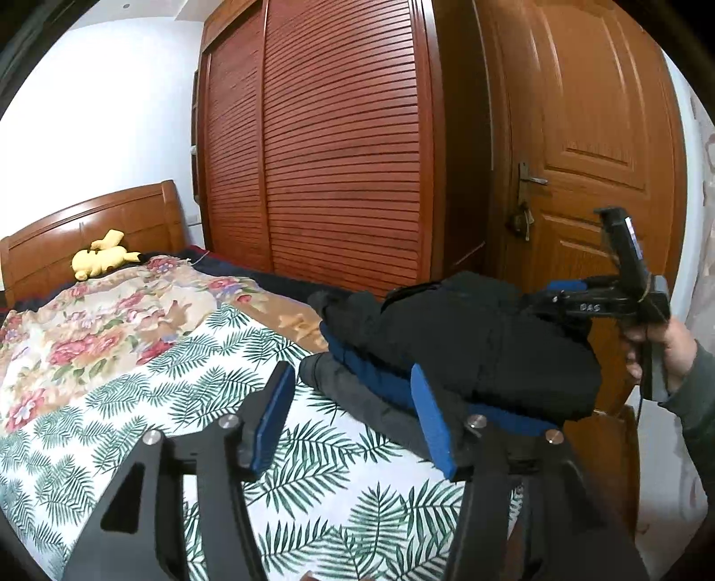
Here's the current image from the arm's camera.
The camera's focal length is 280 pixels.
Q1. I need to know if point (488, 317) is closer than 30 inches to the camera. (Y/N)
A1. Y

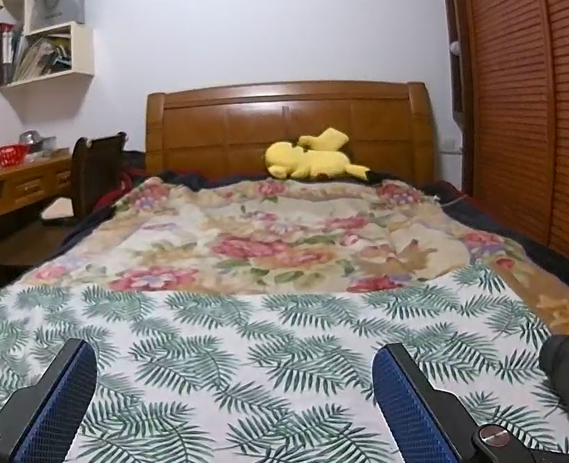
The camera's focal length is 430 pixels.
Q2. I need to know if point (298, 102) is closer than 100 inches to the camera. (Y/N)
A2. Y

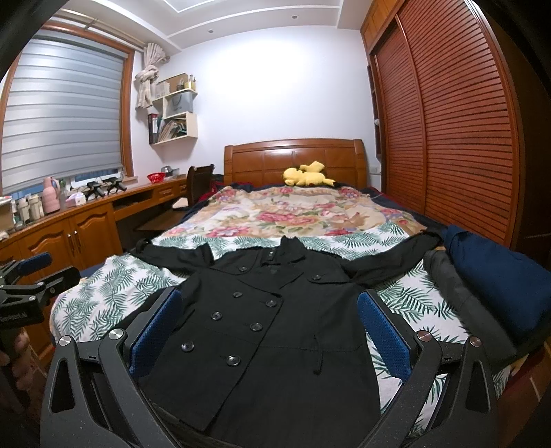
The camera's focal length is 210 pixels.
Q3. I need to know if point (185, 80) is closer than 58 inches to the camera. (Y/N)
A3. N

